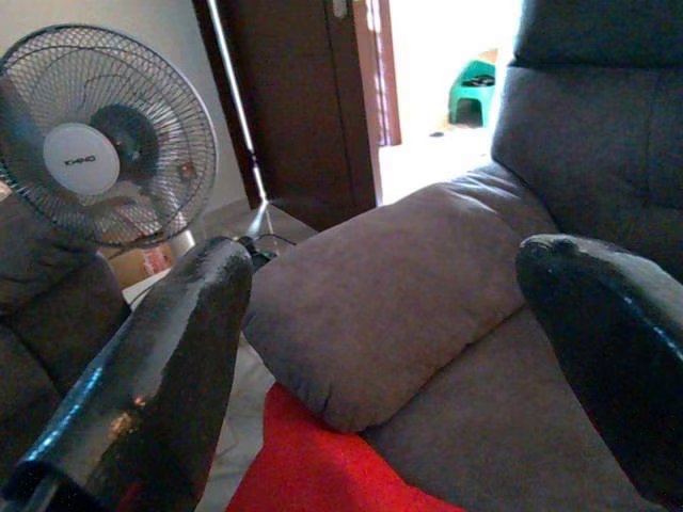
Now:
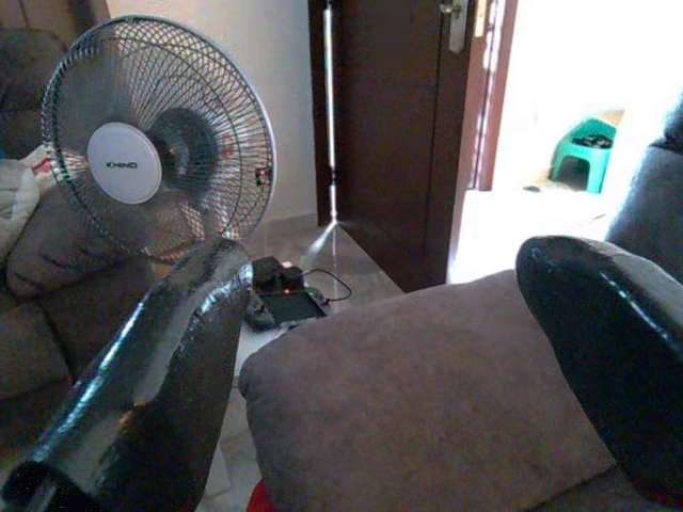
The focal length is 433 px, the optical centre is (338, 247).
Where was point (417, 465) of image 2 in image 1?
[386, 325]
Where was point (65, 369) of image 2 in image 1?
[49, 382]
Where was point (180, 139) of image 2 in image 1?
[122, 130]
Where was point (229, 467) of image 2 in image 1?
[230, 428]
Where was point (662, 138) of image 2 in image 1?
[513, 58]
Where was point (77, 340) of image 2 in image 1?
[54, 352]
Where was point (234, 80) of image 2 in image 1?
[160, 70]
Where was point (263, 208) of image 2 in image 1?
[211, 177]
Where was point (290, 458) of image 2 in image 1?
[291, 345]
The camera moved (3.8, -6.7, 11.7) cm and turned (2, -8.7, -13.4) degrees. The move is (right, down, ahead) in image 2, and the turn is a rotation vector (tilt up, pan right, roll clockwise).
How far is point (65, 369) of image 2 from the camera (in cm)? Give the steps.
Same point in image 1: (49, 382)
Lens distortion: small
Without the rotation = (49, 382) rotated by (-2, 8.7, 13.4) degrees = (111, 328)
Shift in x = 111 - 65 = 46 px
Pixels from centre = 111 - 338 = -227 px
Depth = (focal length * move right - pixels from centre * move ahead) / shift = (433 * 3.8 - (-227) * 11.7) / 46 = (1645.4 - (-2655.9)) / 46 = 4301.3 / 46 = 93.5 cm
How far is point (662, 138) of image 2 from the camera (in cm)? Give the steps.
Same point in image 1: (513, 58)
Lens distortion: small
Without the rotation = (513, 58) rotated by (-2, 8.7, 13.4) degrees = (633, 117)
Shift in x = 633 - 662 = -29 px
Pixels from centre = 633 - 338 = 295 px
Depth = (focal length * move right - pixels from centre * move ahead) / shift = (433 * 3.8 - 295 * 11.7) / (-29) = (1645.4 - 3451.5) / (-29) = -1806.1 / (-29) = 62.3 cm
